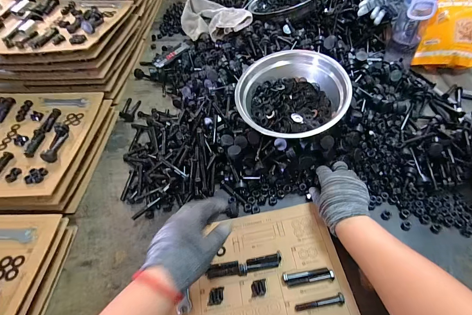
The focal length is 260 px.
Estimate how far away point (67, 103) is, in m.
0.623
